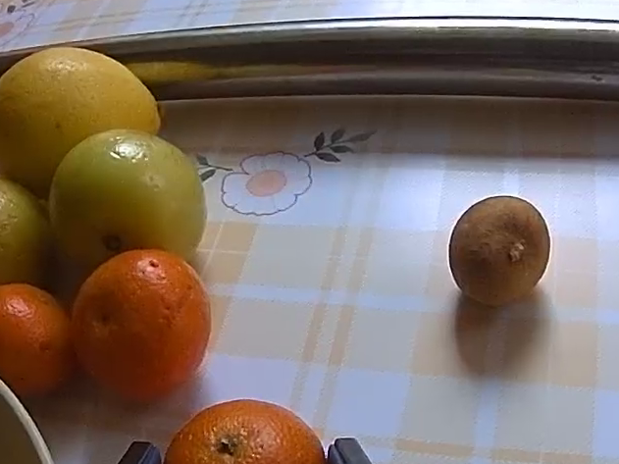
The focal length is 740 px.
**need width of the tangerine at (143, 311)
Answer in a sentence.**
The physical width of the tangerine at (143, 311) comes out to 3.7 centimetres.

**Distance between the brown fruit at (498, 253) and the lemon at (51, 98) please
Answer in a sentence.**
Going straight from the brown fruit at (498, 253) to the lemon at (51, 98) covers 14.6 centimetres.

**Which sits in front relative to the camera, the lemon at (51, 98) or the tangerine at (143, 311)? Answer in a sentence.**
Looking at the lemon at (51, 98) and the tangerine at (143, 311), what sits nearer the lens is the tangerine.

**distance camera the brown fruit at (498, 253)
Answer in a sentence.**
The brown fruit at (498, 253) has a depth from the camera of 17.5 centimetres.

